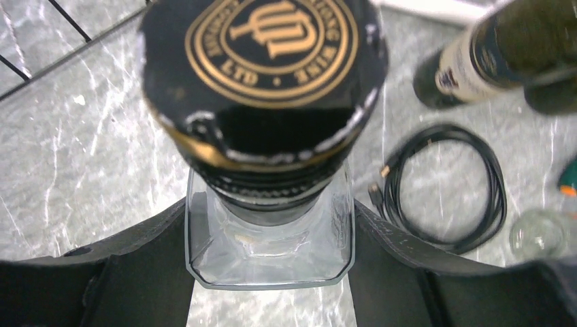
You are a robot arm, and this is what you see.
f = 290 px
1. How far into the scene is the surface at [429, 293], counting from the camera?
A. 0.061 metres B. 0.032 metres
A.
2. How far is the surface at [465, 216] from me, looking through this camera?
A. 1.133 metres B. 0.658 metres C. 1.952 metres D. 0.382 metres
D.
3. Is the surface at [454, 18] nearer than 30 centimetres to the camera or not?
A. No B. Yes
A.
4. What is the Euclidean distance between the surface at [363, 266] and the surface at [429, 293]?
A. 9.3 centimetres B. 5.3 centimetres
B.
